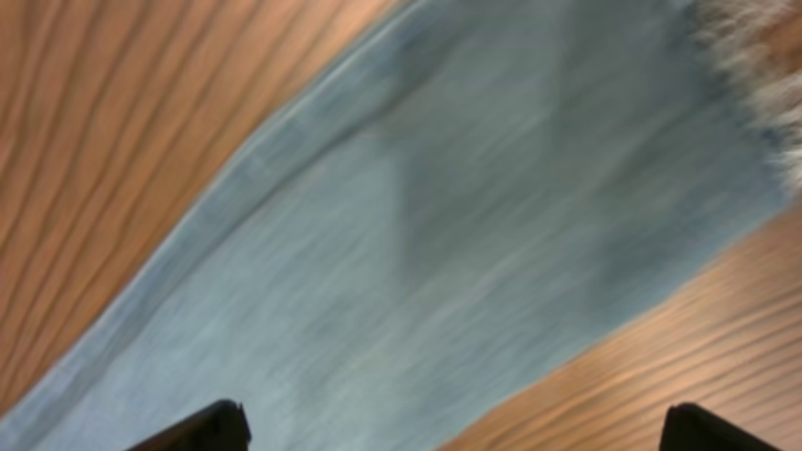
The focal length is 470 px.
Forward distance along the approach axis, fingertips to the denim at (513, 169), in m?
0.106m.

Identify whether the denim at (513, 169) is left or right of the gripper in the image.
Right.

